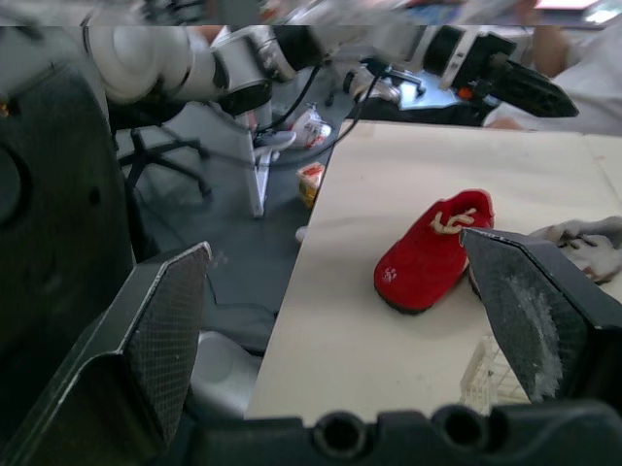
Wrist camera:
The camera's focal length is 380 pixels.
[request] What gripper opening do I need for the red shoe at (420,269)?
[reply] Approx. 65 mm.
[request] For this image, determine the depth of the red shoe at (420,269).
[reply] Approx. 364 mm.
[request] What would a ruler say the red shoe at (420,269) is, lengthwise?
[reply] Approx. 150 mm.
